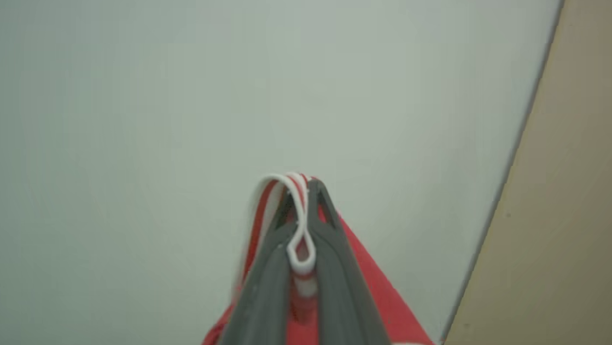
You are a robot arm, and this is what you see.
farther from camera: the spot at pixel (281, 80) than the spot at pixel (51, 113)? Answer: yes
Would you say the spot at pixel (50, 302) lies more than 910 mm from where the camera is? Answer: no
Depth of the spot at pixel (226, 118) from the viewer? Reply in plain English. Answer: Maybe 472 mm.
